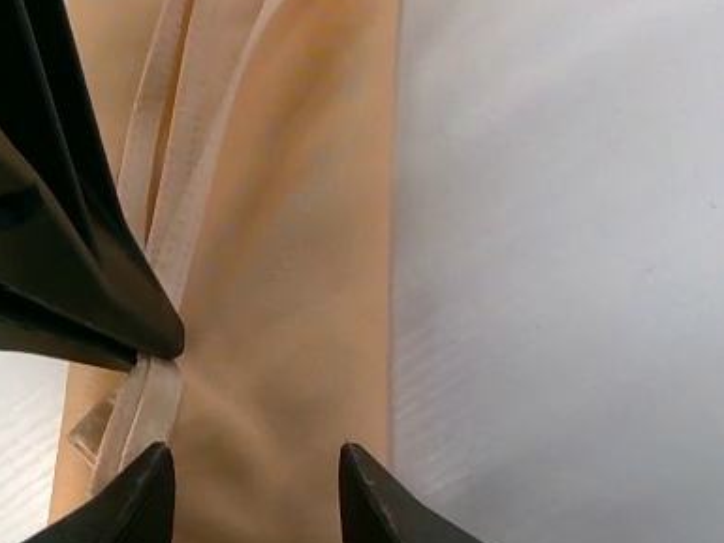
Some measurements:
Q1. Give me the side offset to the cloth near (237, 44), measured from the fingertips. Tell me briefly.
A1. 6 mm to the left, approximately.

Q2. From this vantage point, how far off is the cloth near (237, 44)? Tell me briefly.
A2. Looks like 197 mm.

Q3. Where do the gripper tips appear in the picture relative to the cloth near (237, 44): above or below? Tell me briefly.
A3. In the picture, the gripper tips are below the cloth near (237, 44).

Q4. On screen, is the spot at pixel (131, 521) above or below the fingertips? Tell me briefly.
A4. The spot at pixel (131, 521) appears below the fingertips in the photo.

